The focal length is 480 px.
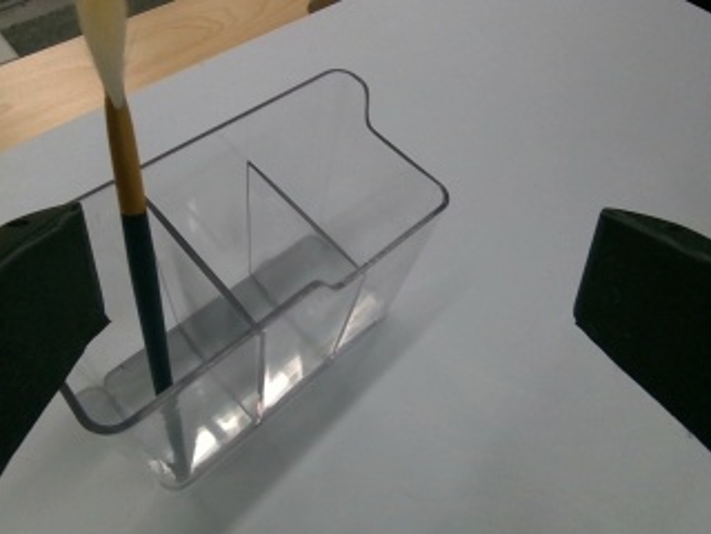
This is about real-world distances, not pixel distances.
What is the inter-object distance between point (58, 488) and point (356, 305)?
13.4 cm

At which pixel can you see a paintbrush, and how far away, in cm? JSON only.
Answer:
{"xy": [138, 243], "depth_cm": 13.3}

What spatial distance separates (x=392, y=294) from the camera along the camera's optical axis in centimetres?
21.4

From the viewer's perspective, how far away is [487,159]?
31.0 cm

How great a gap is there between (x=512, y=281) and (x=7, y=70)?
0.36 m

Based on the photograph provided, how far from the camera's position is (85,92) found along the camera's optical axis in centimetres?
31.4

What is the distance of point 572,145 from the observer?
33.0cm

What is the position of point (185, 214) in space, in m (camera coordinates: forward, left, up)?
(0.162, 0.059, 0.018)

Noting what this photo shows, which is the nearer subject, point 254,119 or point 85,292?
point 85,292

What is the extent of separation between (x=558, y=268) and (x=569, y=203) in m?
0.05

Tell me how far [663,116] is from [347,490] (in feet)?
1.12

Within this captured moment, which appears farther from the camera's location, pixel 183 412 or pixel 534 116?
pixel 534 116

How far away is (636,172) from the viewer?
12.80 inches

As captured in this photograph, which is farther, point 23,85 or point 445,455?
point 23,85

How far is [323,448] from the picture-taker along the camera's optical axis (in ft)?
0.66

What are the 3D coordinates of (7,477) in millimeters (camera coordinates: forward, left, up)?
(172, 133, -81)

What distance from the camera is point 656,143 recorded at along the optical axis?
34.4 cm

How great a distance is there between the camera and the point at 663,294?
0.08 m
